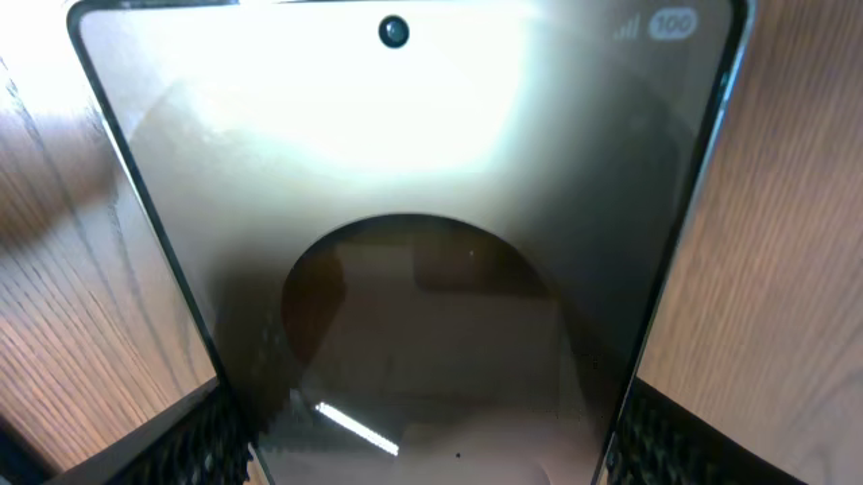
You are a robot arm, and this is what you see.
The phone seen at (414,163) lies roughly six centimetres from the fingertips.
